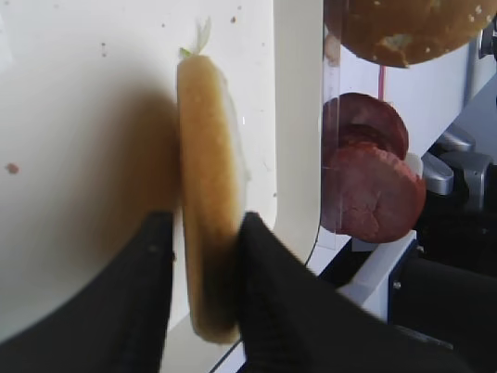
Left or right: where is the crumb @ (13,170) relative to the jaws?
left

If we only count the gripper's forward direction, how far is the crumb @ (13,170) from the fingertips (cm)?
2.1 centimeters

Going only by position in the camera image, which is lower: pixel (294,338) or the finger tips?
pixel (294,338)

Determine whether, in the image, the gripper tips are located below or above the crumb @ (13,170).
below

